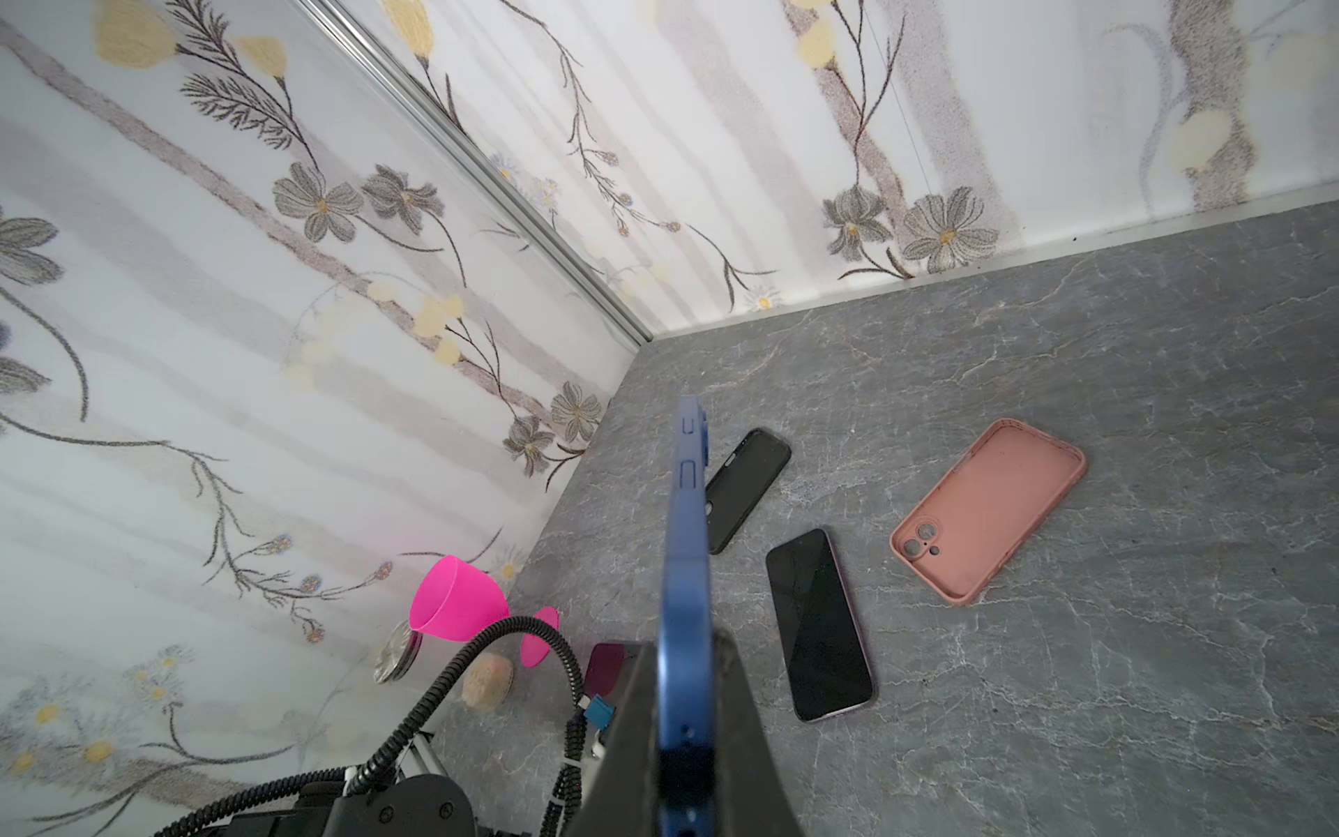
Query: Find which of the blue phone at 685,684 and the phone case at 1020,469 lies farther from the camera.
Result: The phone case
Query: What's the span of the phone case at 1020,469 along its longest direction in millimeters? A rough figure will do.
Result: Roughly 151 mm
